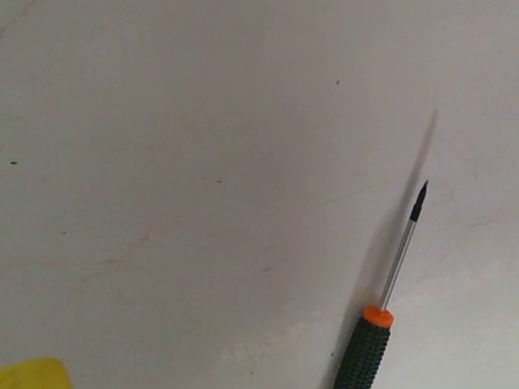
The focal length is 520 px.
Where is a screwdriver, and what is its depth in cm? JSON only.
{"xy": [367, 344], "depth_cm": 18.5}
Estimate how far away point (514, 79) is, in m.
0.181
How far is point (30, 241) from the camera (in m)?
0.162
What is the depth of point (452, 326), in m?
0.203
